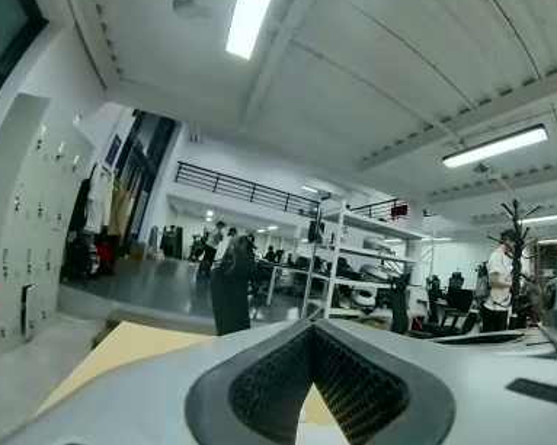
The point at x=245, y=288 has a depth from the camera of 138 cm.
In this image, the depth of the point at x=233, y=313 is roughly 123 cm.
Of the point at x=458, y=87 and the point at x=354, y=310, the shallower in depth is the point at x=458, y=87.
